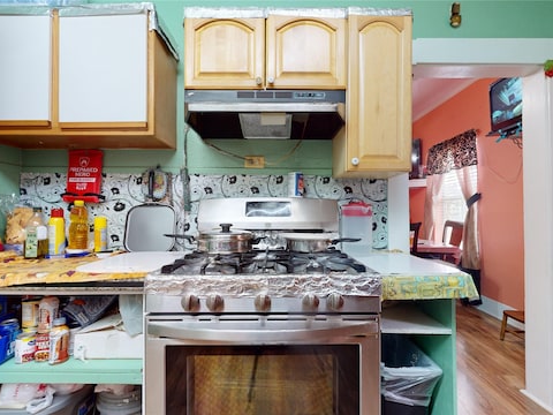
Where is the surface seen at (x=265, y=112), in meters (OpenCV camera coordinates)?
(-0.05, -0.43, 1.47)

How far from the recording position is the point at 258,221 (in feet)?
5.55

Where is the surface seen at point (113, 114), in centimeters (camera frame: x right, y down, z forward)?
(-75, -43, 150)

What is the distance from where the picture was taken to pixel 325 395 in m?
1.10

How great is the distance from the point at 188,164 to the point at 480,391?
226 centimetres

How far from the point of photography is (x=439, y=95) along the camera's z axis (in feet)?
15.2

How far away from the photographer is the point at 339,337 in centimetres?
106

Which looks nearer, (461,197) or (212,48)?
(212,48)

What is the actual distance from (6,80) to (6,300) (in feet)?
3.19

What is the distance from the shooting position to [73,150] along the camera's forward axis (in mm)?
1814

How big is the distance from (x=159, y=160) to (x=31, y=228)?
68 cm

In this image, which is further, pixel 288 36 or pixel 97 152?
pixel 97 152

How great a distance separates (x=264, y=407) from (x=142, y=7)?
68.1 inches

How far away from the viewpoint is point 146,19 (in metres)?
1.50

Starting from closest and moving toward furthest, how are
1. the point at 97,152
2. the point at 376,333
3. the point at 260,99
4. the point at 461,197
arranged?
the point at 376,333, the point at 260,99, the point at 97,152, the point at 461,197

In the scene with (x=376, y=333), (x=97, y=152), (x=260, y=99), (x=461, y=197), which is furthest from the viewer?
(x=461, y=197)

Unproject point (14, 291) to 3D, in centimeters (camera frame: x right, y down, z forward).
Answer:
(-94, 30, 117)

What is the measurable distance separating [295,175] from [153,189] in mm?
793

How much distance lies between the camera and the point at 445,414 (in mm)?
1271

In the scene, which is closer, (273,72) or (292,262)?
(292,262)

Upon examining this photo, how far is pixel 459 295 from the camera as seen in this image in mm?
1195

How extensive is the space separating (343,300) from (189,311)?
0.50 metres

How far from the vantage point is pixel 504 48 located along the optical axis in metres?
1.83
